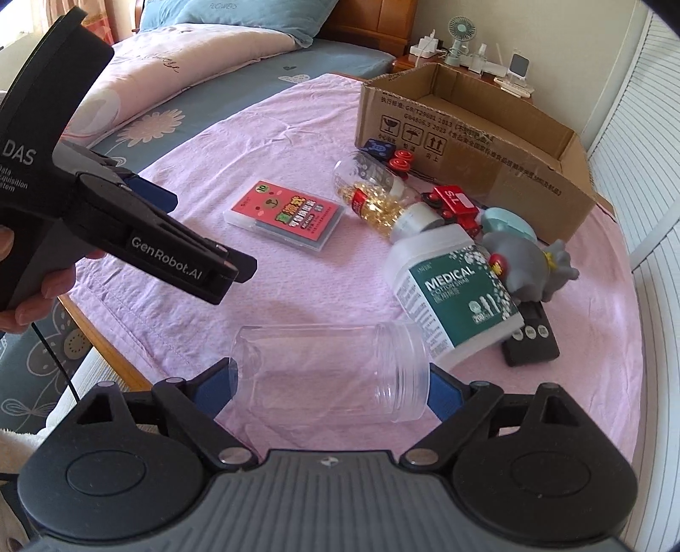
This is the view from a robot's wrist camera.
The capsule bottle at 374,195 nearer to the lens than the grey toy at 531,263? nope
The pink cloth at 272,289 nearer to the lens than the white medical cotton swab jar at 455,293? nope
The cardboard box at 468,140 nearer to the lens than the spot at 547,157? yep
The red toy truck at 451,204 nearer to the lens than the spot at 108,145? yep
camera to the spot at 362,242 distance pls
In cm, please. ~24.6 centimeters
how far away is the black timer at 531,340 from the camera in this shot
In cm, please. ~19.7 centimeters
